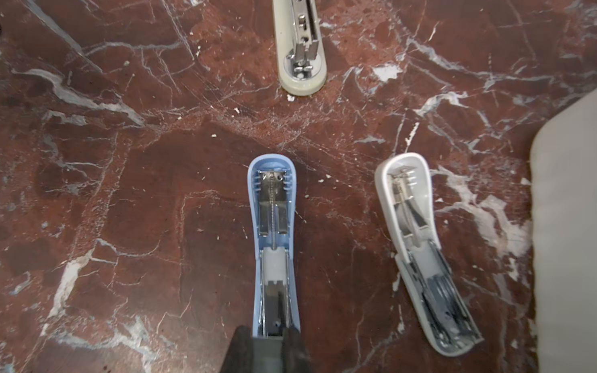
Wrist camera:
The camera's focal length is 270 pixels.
Question: I need to know if the open blue stapler seen at x=273, y=242 is closer than 100 millimetres to the camera.
Answer: nope

Question: I need to know if the surface at x=263, y=201 is closer than 68 millimetres to the camera.
Answer: nope

Question: I need to know if the surface at x=337, y=70 is closer than 490 millimetres to the camera.
Answer: yep

Question: I need to know if the surface at x=15, y=266 is closer than 300 millimetres to the camera.
Answer: yep

Question: I need to know if the surface at x=369, y=8 is closer than 100 millimetres to the camera.
Answer: nope

Question: I need to know if the surface at x=433, y=293 is closer than 320 millimetres to the camera.
Answer: yep

Question: How far back from the lens is the surface at x=252, y=36? Reply in plain English.
Answer: The estimated depth of the surface at x=252, y=36 from the camera is 223 millimetres.

